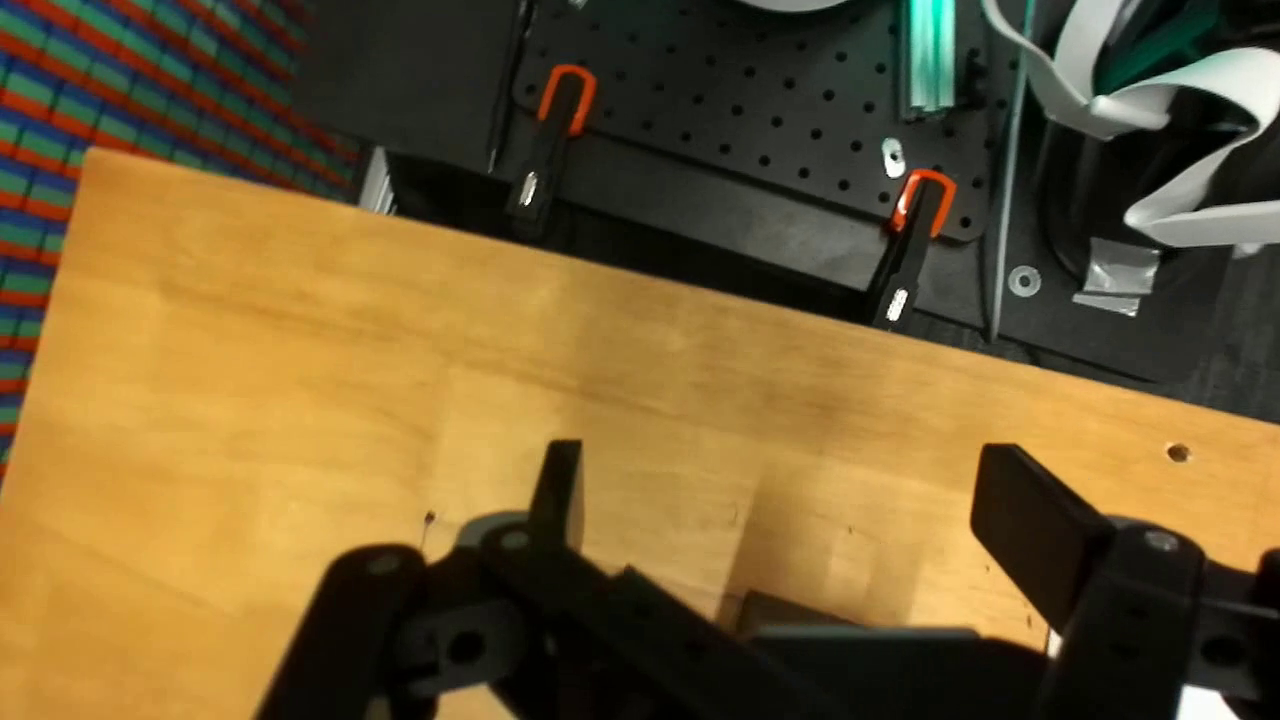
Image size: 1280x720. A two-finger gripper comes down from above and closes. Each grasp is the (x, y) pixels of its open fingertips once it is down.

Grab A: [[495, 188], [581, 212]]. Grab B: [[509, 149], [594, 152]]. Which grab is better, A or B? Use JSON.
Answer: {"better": "B", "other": "blocked"}

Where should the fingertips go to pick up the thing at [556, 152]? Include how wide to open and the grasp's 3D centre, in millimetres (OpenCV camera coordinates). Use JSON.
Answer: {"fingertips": [[520, 140], [583, 162]], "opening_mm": 43, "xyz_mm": [-57, -134, 462]}

